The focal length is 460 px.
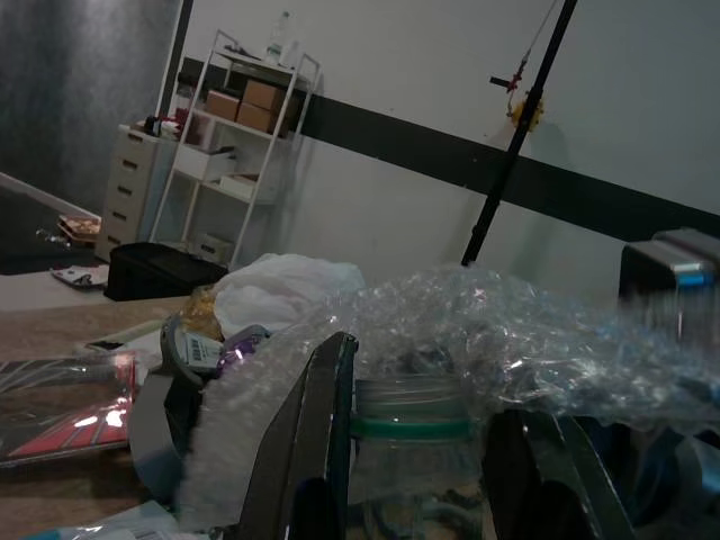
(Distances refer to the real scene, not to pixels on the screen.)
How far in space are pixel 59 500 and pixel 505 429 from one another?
37.0 cm

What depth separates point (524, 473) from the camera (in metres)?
0.07

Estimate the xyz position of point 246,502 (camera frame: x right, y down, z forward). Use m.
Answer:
(-0.018, 0.035, 0.069)

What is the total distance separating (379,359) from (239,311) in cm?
44.3

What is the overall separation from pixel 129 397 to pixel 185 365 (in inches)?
2.00

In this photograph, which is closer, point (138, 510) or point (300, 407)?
point (300, 407)

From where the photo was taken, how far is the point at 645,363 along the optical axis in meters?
0.08

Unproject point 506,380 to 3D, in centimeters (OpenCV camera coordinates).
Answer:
(2.4, 1.9, 7.8)

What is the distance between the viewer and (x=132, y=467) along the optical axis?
370mm

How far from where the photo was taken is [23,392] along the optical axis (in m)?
0.37

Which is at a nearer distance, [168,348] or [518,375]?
[518,375]

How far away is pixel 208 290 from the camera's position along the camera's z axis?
554mm

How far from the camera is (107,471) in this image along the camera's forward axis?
358mm

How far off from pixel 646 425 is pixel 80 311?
649mm

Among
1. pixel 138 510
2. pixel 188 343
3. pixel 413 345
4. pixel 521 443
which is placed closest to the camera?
pixel 521 443

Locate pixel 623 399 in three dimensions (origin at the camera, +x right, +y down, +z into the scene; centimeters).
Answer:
(4.4, 2.3, 7.8)

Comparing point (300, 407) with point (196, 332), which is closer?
point (300, 407)

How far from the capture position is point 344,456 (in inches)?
3.04

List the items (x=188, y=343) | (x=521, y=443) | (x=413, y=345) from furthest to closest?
1. (x=188, y=343)
2. (x=413, y=345)
3. (x=521, y=443)

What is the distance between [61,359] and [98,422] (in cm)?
8.7

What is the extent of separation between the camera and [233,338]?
1.572 ft

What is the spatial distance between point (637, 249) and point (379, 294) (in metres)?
0.10

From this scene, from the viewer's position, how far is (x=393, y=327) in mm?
120
